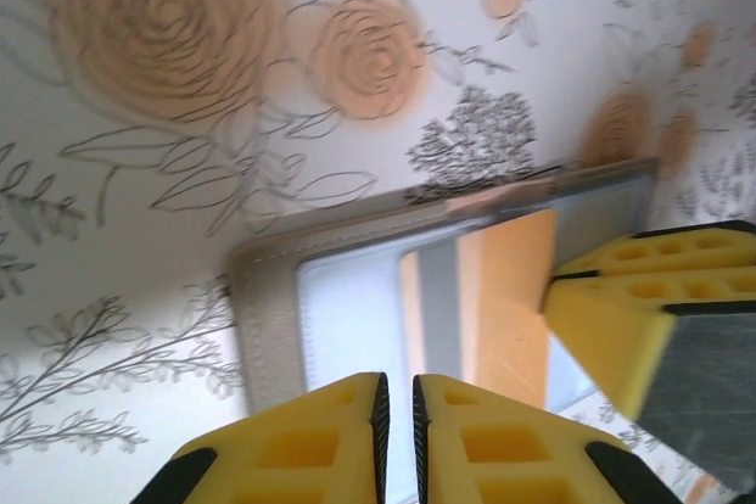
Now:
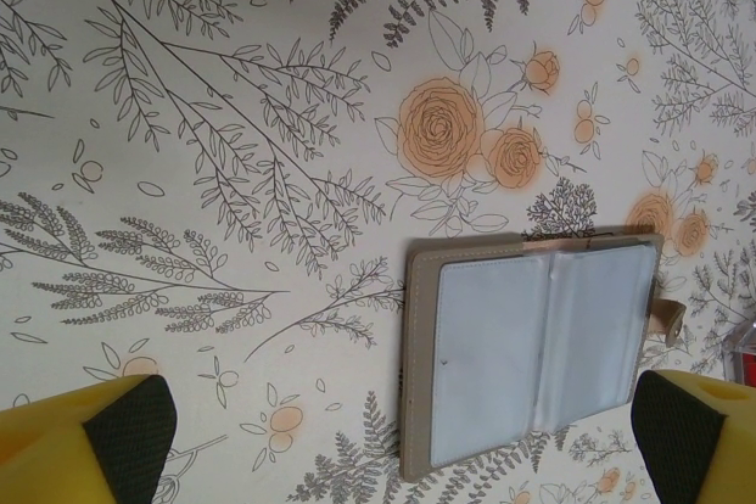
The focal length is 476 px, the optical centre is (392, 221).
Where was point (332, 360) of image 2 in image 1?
[54, 495]
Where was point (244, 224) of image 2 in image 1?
out of view
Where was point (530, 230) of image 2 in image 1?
[419, 188]
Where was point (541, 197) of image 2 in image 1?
[432, 128]
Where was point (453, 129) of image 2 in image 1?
[209, 12]
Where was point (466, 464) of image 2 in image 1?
out of view
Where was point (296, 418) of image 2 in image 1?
out of view
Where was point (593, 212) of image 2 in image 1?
[530, 138]
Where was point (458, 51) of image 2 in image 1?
out of view
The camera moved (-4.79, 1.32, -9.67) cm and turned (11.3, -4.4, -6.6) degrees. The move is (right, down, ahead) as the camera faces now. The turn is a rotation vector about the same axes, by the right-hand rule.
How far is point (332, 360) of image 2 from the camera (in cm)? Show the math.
Same point in image 1: (54, 495)
Lens distortion: small
With the camera's turn undone = (54, 495) rotated by (-11.3, 4.4, 6.6) degrees = (29, 572)
Parallax in x = 29 - 332 = -303 px
Pixels from centre = 29 - 392 = -363 px
Depth = (focal length × move right - pixels from centre × move ahead) / parallax = (476 × (-4.79) - (-363) × (-9.67)) / (-303) = (-2280.04 - 3510.21) / (-303) = -5790.25 / (-303) = 19.1 cm
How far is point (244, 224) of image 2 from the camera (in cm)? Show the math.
Same point in image 1: out of view, so can't triangulate
Depth by eye ≈ 16.3 cm
